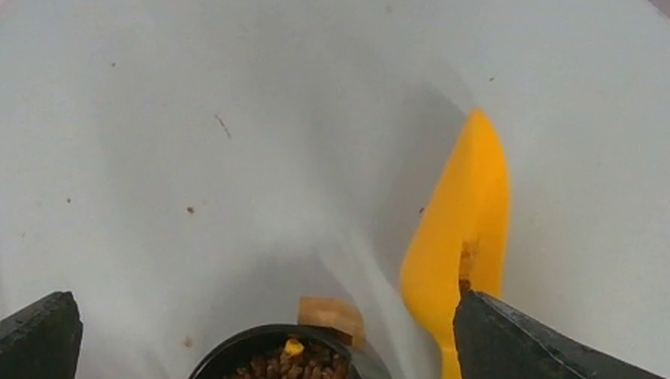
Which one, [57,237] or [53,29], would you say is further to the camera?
[53,29]

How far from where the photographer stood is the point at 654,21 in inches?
14.61

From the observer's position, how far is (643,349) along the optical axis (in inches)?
12.31

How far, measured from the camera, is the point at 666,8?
0.373 m

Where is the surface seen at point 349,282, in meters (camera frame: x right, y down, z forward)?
(0.008, 0.055, 0.382)

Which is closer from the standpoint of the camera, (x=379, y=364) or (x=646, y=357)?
(x=646, y=357)

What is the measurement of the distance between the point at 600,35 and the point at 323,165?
0.174 meters

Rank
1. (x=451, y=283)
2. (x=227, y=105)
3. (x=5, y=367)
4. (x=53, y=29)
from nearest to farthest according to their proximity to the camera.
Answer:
(x=5, y=367)
(x=451, y=283)
(x=227, y=105)
(x=53, y=29)

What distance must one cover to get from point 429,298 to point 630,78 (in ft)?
0.547

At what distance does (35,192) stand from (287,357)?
0.307m

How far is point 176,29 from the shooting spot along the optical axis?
1.711ft

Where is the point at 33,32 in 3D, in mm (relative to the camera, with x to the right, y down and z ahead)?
(-290, -151, 601)

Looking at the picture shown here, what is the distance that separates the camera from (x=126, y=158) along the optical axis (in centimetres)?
49.1

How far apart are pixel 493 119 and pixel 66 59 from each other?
38.7cm

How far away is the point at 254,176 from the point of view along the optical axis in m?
0.437

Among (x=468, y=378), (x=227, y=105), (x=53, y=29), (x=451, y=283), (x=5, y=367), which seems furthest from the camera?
(x=53, y=29)

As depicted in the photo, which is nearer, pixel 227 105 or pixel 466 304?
pixel 466 304

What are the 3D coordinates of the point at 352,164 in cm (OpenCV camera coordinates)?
(1.0, -1.5, 41.0)

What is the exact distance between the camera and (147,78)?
1.686 ft

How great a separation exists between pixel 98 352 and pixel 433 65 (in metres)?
0.298

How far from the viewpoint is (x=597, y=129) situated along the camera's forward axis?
0.360 metres

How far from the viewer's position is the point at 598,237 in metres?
0.340

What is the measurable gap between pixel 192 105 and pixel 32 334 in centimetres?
38.5
